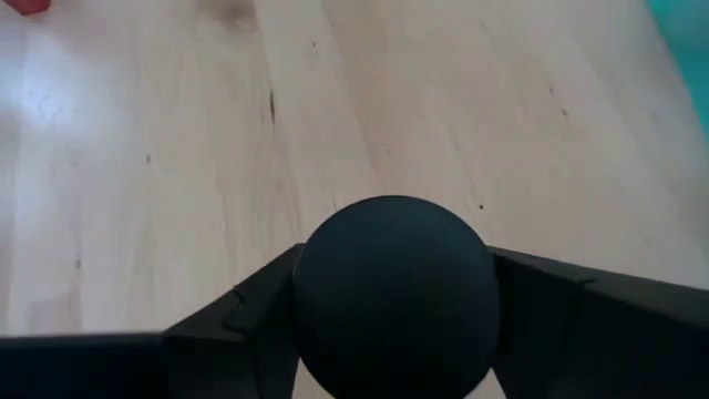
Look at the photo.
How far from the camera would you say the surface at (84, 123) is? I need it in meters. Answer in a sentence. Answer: The estimated depth of the surface at (84, 123) from the camera is 0.26 meters.
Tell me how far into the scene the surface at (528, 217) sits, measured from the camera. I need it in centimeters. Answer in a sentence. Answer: The distance from the camera to the surface at (528, 217) is 19 centimeters.
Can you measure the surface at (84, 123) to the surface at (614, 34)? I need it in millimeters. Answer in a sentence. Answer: The Euclidean distance from the surface at (84, 123) to the surface at (614, 34) measures 355 millimeters.
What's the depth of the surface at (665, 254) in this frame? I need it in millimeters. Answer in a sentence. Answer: The surface at (665, 254) is at a depth of 175 millimeters.
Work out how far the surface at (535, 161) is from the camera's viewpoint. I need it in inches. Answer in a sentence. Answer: Looking through the camera, the surface at (535, 161) is about 8 inches away.
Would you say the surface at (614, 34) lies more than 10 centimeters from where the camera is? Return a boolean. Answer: True
